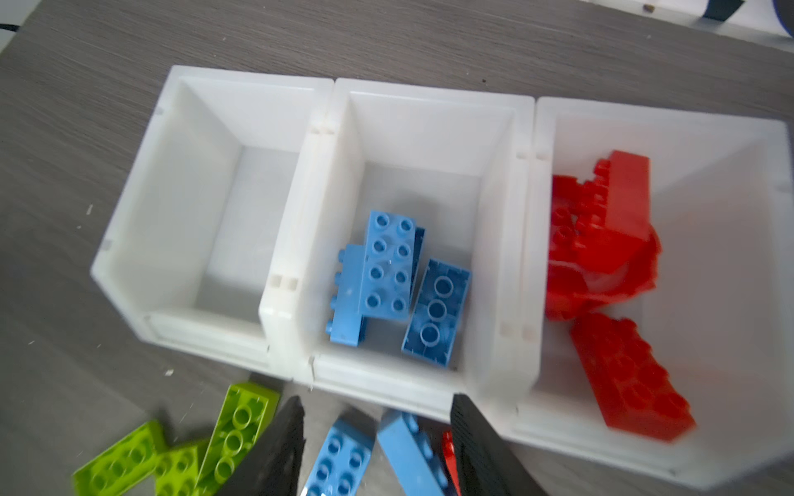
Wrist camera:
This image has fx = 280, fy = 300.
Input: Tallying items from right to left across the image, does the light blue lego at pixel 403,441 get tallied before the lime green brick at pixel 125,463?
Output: Yes
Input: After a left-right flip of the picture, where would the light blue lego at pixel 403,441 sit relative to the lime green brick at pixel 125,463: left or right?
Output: Left
